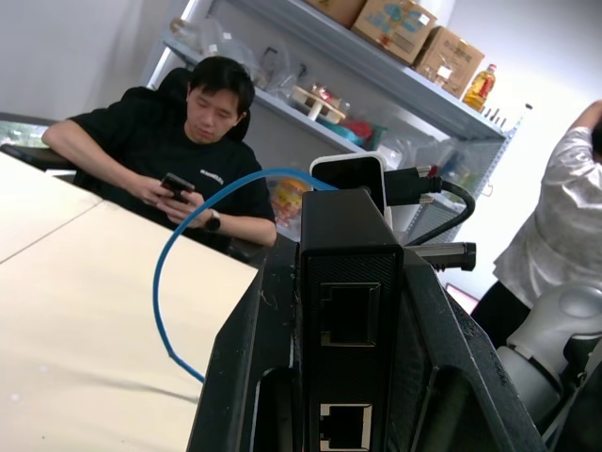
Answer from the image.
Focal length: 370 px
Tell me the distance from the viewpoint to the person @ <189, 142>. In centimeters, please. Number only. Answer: 111.8
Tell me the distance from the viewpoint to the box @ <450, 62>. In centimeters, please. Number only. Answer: 152.0
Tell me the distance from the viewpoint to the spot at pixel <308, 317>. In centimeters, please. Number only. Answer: 7.5
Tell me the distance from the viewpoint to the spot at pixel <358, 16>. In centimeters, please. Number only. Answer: 141.1
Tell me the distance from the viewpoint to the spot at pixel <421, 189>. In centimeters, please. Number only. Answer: 26.4
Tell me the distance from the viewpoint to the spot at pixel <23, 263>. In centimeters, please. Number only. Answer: 39.0
